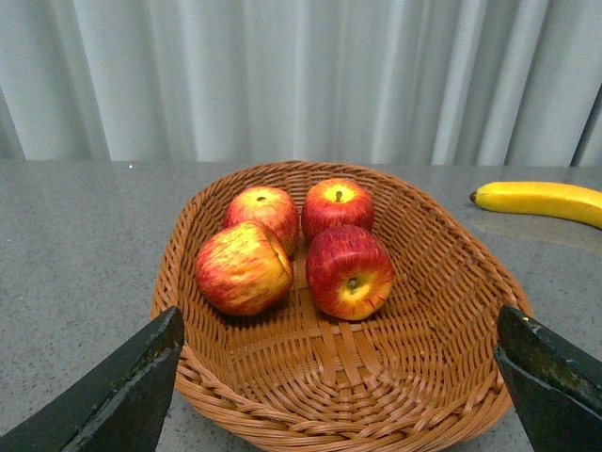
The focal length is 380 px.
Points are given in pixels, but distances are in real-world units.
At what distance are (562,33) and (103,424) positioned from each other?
728 millimetres

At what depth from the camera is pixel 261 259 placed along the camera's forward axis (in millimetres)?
262

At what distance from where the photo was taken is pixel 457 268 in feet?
0.955

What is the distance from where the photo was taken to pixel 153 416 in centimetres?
8.3

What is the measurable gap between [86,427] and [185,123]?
24.07 inches

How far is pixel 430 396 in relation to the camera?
23.3cm

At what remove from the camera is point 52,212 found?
1.519 ft

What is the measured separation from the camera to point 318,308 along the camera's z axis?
0.303 m

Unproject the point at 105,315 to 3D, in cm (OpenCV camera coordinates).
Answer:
(-16.0, 6.9, 30.7)

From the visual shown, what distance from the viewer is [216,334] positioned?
265 millimetres

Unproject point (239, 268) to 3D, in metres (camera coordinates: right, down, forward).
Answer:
(-0.042, 0.025, 0.258)

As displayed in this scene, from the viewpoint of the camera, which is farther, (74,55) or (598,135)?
(598,135)

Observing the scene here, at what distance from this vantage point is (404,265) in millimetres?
347

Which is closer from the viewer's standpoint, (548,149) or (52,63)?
(52,63)

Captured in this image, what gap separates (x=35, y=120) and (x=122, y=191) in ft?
0.746

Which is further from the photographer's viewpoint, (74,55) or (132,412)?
(74,55)

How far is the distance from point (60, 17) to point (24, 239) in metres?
0.357

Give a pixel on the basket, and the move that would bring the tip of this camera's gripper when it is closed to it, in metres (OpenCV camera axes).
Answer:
(375, 378), offset (0.041, 0.075, 0.146)
